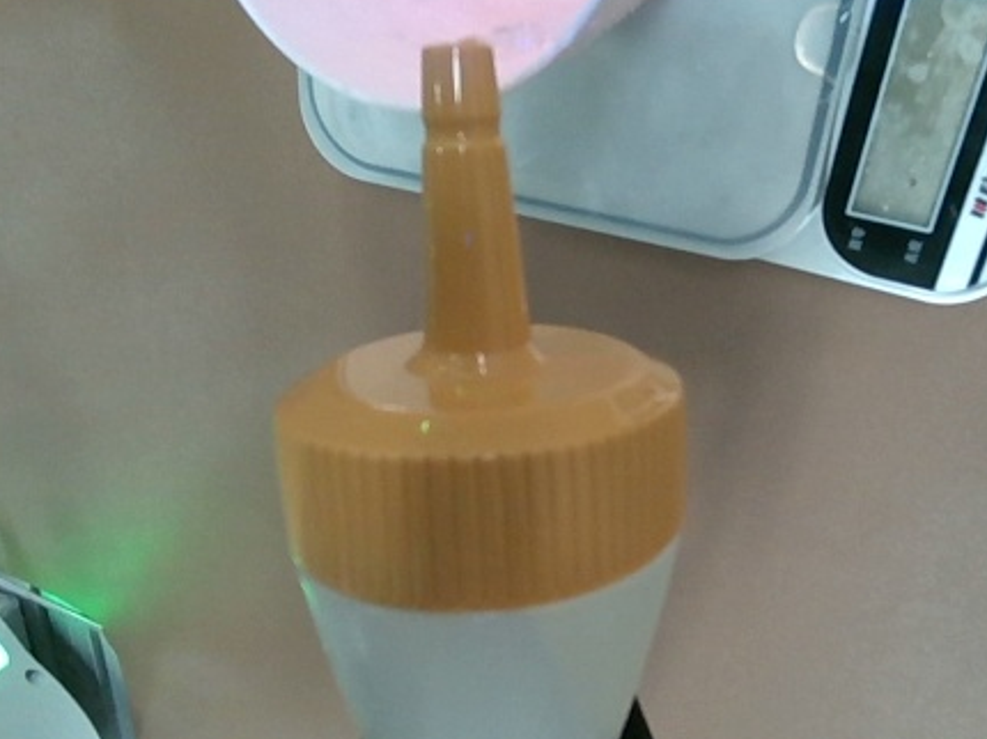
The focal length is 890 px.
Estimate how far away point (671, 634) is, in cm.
34.0
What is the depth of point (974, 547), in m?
0.277
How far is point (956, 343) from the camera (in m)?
0.250
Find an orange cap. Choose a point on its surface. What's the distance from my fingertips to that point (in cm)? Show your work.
Where the fingertips would meet: pixel (523, 733), depth ~ 16.4 cm
Orange cap: pixel (480, 462), depth ~ 8.4 cm
Ahead = object depth - fingertip depth = 8.4 - 16.4 = -8.0 cm
Right of the fingertips ~ 0.1 cm
Down from the fingertips ~ -5.5 cm
Distance = sqrt(ahead**2 + right**2 + down**2) = sqrt((-8.0)**2 + 0.1**2 + (-5.5)**2) = 9.7 cm
